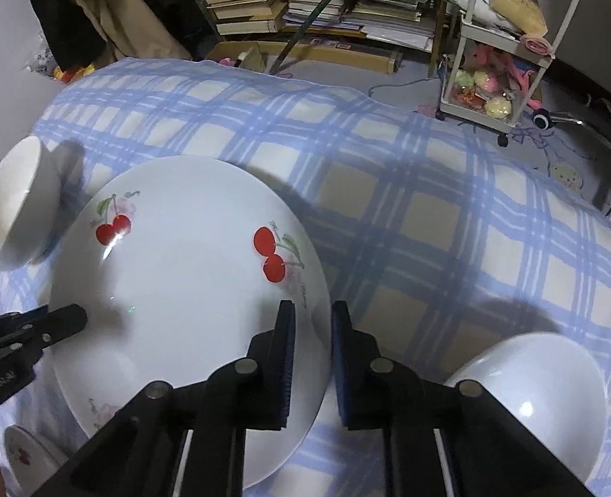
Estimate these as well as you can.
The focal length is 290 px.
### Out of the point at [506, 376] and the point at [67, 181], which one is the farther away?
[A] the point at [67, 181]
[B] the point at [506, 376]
[A] the point at [67, 181]

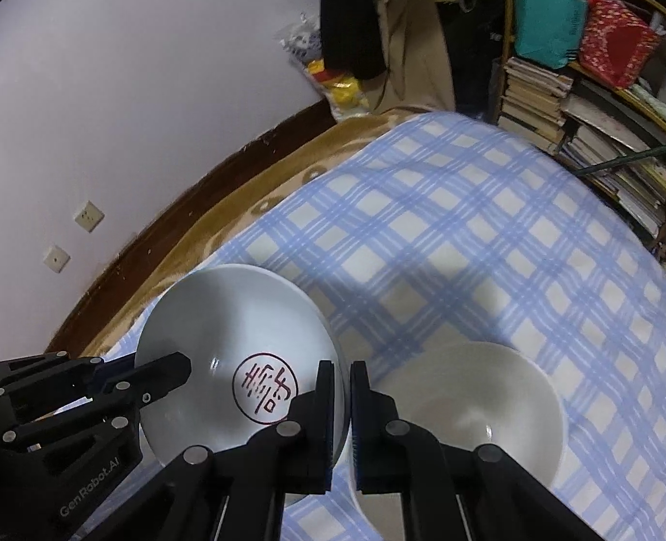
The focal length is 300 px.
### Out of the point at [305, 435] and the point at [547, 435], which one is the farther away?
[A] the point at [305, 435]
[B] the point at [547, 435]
[B] the point at [547, 435]

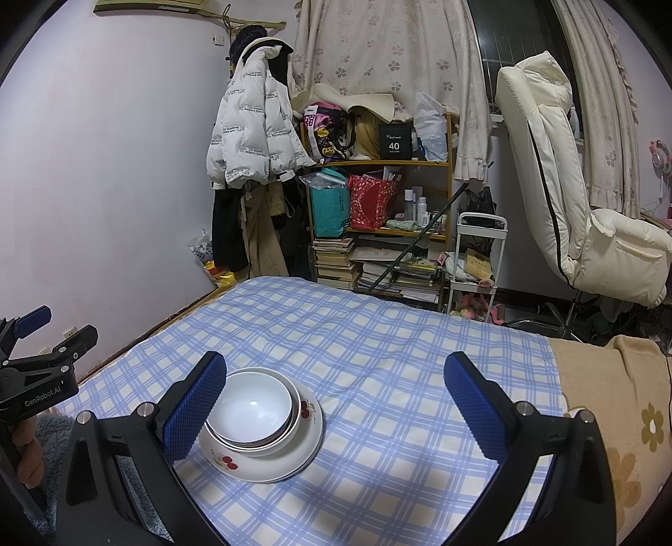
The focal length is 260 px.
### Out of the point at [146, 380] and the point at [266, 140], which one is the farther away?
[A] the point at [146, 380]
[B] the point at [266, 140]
[B] the point at [266, 140]

